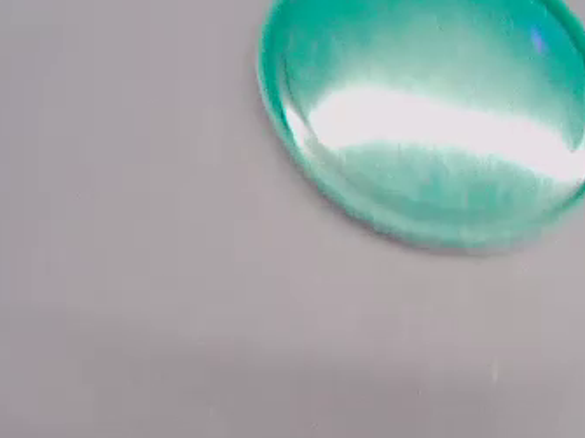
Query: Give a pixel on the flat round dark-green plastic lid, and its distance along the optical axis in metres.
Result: x=437, y=88, 0.10 m
